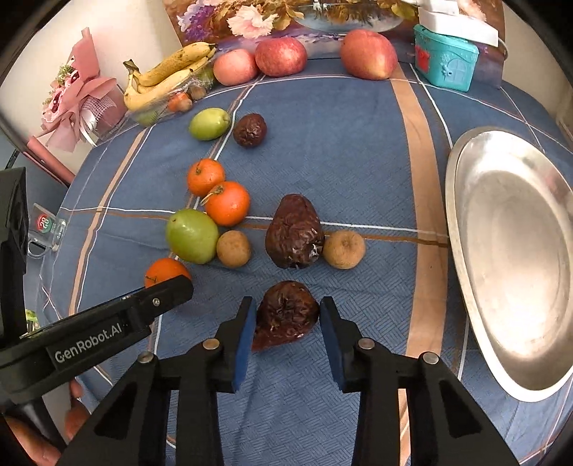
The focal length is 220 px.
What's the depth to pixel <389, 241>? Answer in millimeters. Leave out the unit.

135

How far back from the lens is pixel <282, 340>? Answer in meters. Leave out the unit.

0.114

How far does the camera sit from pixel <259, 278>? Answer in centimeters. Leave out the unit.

15.0

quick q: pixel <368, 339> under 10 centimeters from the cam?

Yep.

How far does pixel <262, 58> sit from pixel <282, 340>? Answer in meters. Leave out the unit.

0.335

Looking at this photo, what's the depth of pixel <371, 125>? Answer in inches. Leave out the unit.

6.7

